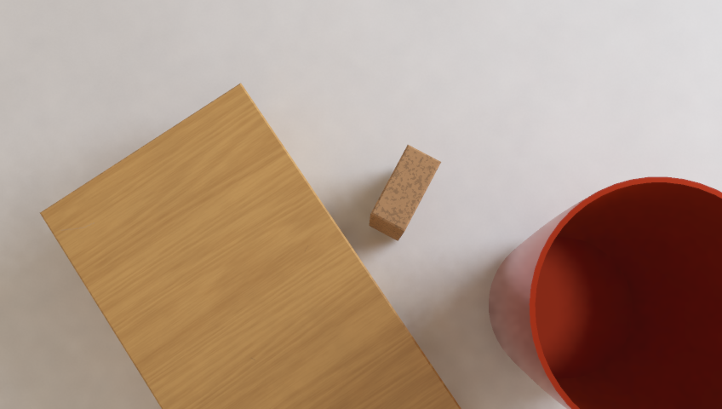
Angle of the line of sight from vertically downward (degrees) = 8
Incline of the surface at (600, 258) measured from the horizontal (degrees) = 0
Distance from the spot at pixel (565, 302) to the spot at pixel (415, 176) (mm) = 111
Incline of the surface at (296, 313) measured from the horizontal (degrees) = 0
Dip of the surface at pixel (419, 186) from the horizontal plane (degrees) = 0
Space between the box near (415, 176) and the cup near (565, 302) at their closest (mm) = 47
